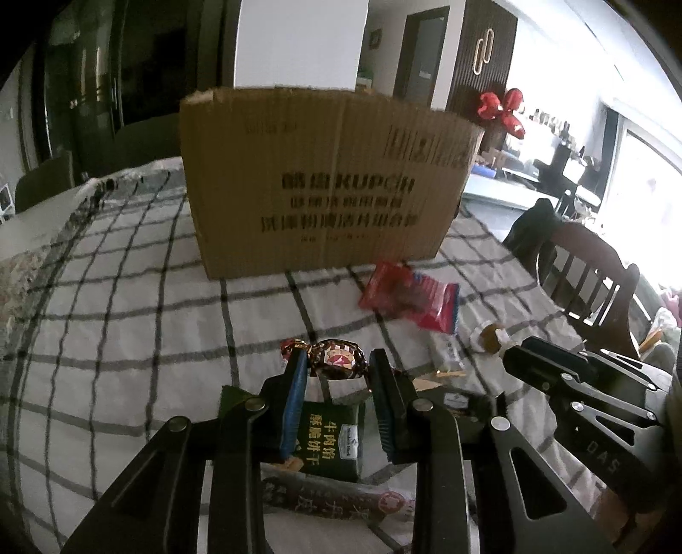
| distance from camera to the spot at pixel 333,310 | 0.207 m |
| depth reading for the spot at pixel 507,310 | 0.229 m |
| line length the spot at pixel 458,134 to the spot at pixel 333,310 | 0.174 m |
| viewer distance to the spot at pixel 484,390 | 0.165 m |
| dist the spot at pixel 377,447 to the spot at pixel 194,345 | 0.141 m |
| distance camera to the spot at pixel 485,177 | 1.958 m |
